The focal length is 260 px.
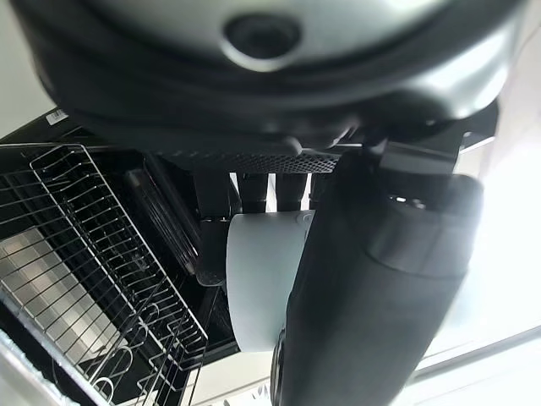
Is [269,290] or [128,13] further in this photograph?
[269,290]

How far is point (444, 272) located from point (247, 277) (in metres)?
0.082

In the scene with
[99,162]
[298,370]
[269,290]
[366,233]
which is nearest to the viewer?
[366,233]

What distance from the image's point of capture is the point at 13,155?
0.437m

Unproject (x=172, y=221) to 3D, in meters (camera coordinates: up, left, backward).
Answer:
(-0.015, 0.233, -0.537)

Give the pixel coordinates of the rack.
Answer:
(94, 253)

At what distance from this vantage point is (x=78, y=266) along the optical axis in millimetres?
530

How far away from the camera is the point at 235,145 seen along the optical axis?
0.063 metres

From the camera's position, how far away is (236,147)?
0.064 metres

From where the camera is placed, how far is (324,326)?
76 millimetres

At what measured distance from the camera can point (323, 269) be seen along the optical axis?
0.075 metres

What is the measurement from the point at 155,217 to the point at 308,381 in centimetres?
52.7

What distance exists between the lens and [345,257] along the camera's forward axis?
0.067 meters

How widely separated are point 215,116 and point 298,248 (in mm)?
83

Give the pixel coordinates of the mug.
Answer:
[258, 284]

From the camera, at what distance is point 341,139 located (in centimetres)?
6.6

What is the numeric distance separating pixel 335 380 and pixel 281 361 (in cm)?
2.7

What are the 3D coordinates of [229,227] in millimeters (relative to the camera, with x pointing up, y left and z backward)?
(-8, 31, -150)

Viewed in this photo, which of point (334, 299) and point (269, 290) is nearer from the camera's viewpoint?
point (334, 299)
